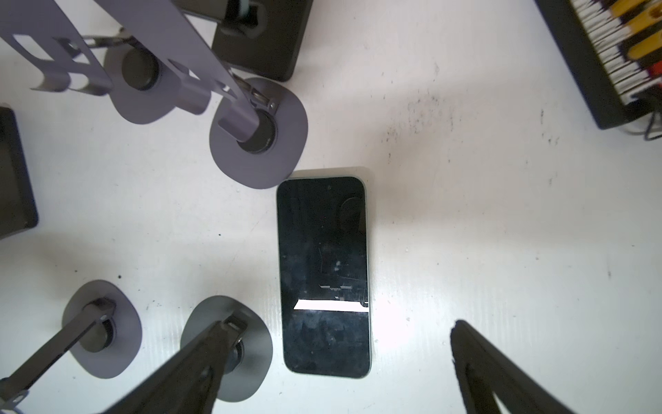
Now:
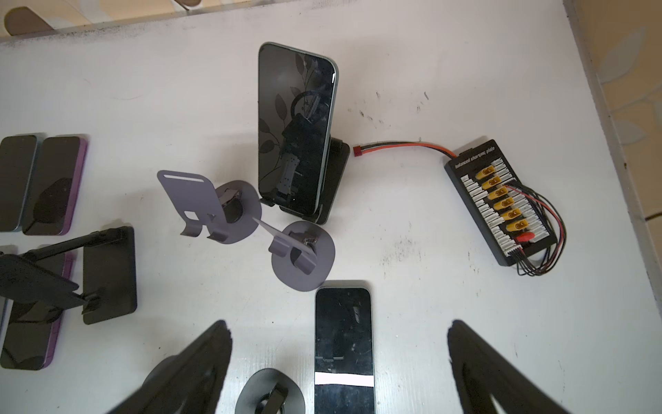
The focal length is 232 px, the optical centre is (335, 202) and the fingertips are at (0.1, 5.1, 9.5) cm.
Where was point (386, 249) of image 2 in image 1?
[393, 115]
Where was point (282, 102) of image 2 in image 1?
out of view
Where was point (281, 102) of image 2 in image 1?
out of view
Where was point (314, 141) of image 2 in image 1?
out of view
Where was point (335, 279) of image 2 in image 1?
[310, 168]
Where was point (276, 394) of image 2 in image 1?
[230, 330]
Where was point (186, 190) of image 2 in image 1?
out of view
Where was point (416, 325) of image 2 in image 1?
[439, 233]
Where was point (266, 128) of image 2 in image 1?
out of view
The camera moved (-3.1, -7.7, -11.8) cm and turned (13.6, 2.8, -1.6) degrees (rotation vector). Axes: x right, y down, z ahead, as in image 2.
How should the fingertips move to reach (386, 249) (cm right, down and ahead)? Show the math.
Match in image 1: (393, 115)
Lens distortion: small, but non-square pixels can throw off triangulation
Estimated depth ≈ 31.1 cm
Right of the camera ≈ 6.7 cm
Down from the camera ≈ 5.9 cm
Offset = (right, down, depth) - fingertips = (6.7, 5.9, 31.1) - (0.1, 5.1, 9.5) = (6.6, 0.8, 21.6) cm
Between the fingers? no
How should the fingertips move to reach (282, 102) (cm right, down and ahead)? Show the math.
Match in image 1: out of view, so can't triangulate
Estimated depth ≈ 20.9 cm
Right of the camera ≈ -4.8 cm
Down from the camera ≈ -8.3 cm
Offset = (right, down, depth) - fingertips = (-4.8, -8.3, 20.9) - (0.1, 5.1, 9.5) = (-4.9, -13.4, 11.4) cm
Between the fingers? no
